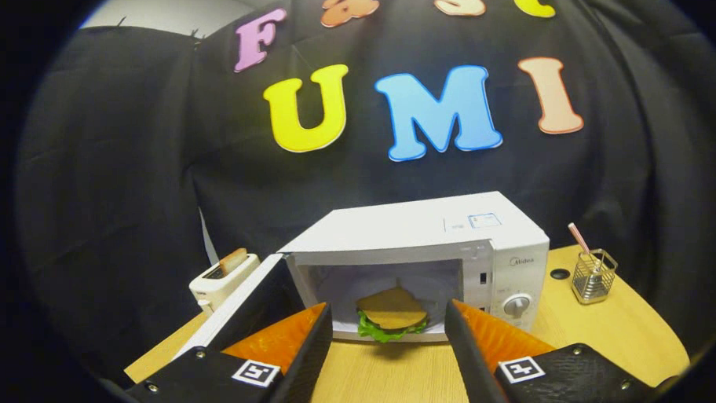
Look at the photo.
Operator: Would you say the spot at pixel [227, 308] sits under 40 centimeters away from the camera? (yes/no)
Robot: Yes.
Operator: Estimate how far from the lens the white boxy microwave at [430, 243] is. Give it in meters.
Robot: 0.309 meters.
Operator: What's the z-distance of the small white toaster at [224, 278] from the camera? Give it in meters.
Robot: 0.489 meters.
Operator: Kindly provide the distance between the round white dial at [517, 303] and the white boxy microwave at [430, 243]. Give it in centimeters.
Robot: 16.0 centimeters.
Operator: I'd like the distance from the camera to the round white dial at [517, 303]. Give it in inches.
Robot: 10.7 inches.
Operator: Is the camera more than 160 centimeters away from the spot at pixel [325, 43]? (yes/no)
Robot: No.
